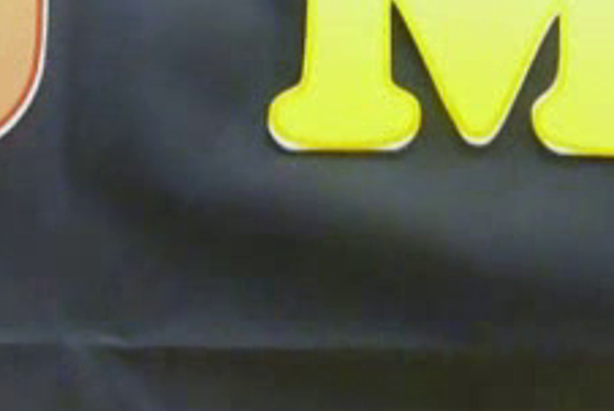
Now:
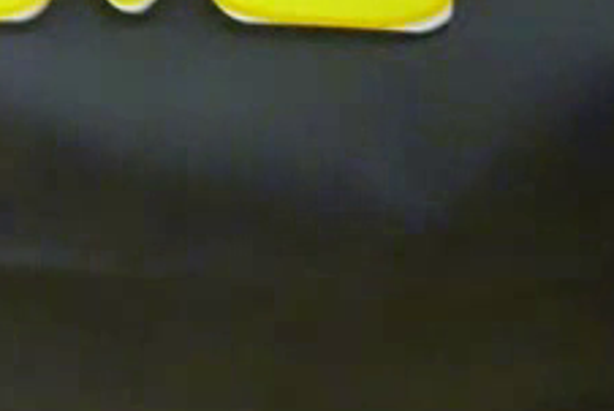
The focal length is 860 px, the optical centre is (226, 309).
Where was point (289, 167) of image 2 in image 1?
[591, 264]
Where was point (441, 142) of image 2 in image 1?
out of view
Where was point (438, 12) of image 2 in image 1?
out of view
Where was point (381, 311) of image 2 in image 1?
out of view
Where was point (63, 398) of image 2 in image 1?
out of view
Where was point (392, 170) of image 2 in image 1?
out of view
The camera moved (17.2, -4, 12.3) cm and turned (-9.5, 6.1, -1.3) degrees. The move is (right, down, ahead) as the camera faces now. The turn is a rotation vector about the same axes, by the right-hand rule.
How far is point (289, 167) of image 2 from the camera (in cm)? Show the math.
In image 1: (591, 264)
Lens distortion: too large to triangulate
Depth by eye ≈ 48.9 cm
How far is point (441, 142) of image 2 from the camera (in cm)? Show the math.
In image 1: out of view, so can't triangulate
Depth by eye ≈ 48.9 cm
